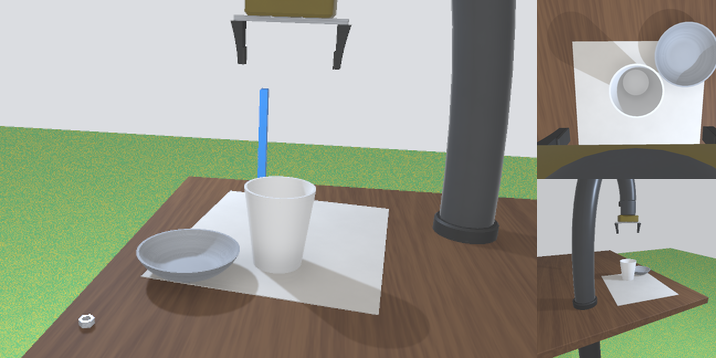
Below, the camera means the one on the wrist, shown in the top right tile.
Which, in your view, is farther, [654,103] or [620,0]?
[620,0]

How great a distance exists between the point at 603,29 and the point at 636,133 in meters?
0.23

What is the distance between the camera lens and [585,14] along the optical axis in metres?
0.35

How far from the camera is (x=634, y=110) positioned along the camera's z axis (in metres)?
0.29

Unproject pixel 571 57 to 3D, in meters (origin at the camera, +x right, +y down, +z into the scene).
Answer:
(-0.113, -0.067, 0.364)

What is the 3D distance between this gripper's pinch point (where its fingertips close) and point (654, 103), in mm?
161

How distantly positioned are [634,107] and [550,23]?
23.7 cm

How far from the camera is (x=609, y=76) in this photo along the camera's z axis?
1.204 ft

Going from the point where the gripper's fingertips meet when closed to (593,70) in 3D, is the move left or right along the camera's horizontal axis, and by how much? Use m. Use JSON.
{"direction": "left", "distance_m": 0.076}

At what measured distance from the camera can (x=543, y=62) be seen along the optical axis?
0.37 metres

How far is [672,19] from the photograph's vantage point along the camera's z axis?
0.34 meters

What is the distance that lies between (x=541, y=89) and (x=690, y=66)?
317 millimetres

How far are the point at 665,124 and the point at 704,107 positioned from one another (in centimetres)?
9.1

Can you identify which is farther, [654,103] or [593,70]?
[593,70]

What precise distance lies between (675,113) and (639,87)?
97 millimetres

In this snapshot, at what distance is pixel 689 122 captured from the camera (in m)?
0.38

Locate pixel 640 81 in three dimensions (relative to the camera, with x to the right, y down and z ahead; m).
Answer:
(0.029, -0.016, 0.362)

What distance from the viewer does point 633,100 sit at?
341mm

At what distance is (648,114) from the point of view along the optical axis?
275 millimetres

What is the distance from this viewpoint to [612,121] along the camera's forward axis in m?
0.39

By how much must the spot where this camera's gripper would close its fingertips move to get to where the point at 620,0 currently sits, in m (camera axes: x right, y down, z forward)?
(-0.019, -0.205, 0.208)

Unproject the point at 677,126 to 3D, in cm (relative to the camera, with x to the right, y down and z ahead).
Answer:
(11.2, 8.1, 38.1)

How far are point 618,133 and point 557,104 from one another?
147mm
